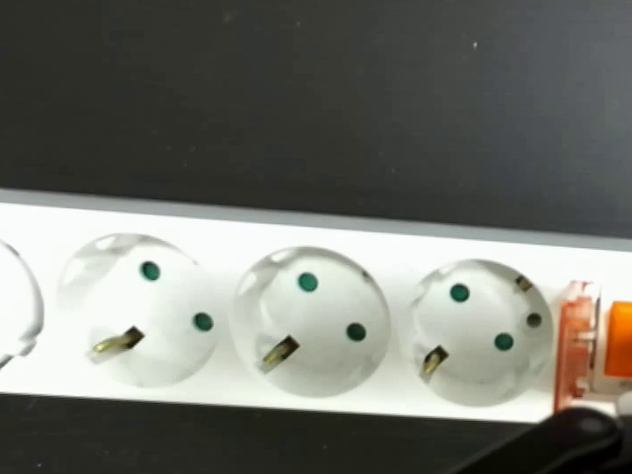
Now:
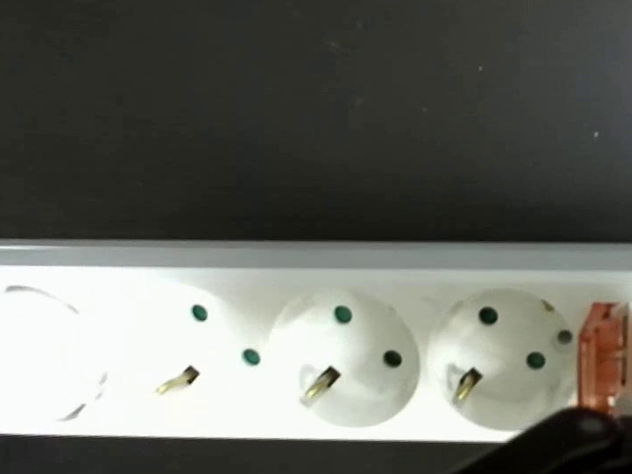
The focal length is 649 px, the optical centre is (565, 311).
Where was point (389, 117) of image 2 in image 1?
[261, 32]
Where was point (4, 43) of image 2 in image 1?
out of view
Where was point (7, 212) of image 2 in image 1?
out of view
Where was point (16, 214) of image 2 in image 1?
out of view
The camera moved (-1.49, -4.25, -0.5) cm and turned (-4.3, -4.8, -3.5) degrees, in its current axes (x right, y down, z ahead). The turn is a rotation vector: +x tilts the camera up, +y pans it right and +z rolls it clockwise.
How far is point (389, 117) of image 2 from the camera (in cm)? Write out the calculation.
Match in image 1: (261, 32)
Lens distortion: small
Corrected for the turn = (261, 32) rotated by (4.3, 4.8, 3.5) degrees = (334, -34)
Parallax in y = -34 - 117 = -151 px
Pixels from centre = -34 - 311 = -345 px
Depth = (focal length * move down - pixels from centre * move ahead) / parallax = (649 * (-4.25) - (-345) * (-0.5)) / (-151) = (-2758.25 - 172.5) / (-151) = -2930.75 / (-151) = 19.4 cm
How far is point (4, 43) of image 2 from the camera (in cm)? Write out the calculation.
Match in image 1: out of view, so can't triangulate
Depth: about 19.1 cm
